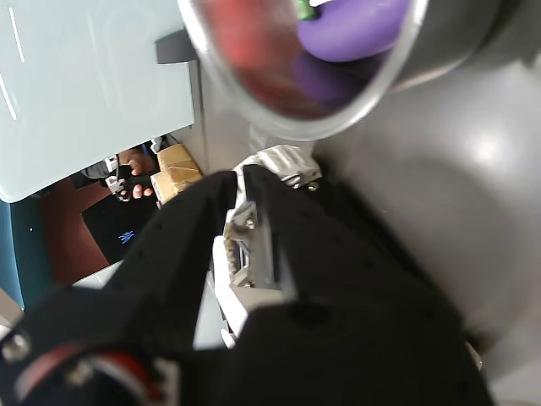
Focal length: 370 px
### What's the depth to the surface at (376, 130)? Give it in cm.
26.4

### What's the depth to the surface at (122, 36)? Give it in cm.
41.8

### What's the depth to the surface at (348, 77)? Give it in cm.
21.5

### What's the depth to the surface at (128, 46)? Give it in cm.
43.2

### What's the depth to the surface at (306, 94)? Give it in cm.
20.8

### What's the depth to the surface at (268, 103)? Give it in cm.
20.6

